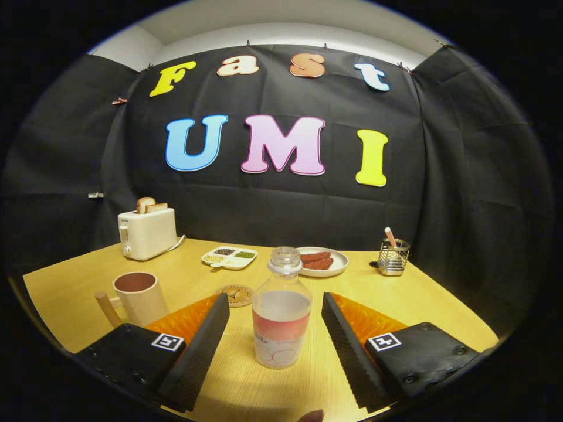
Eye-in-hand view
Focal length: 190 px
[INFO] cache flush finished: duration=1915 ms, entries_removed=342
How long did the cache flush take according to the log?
1915 ms
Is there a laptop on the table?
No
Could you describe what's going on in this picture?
A two-fingered gripper reaches toward a clear bottle with a pink and white label on a light wooden table, with a mug, a toaster and a plate of food around it and colorful letters on a black backdrop.
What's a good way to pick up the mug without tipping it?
Hold it by the handle, keeping it upright
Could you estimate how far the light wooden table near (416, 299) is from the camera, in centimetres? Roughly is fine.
33 centimetres
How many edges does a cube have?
12 edges
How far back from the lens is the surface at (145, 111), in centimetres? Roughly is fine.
74 centimetres
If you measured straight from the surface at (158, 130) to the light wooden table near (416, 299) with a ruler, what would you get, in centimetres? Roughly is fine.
125 centimetres
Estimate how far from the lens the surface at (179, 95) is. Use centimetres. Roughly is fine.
72 centimetres
